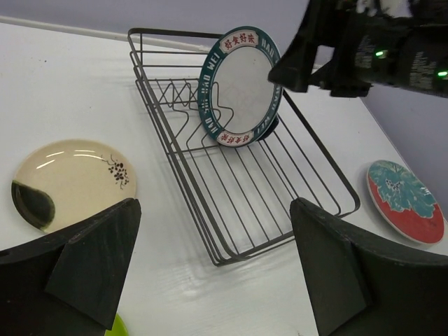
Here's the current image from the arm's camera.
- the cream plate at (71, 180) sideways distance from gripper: 21cm left.
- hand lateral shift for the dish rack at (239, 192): 3cm right.
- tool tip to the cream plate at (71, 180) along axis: 15cm.
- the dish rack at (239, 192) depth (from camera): 48cm.
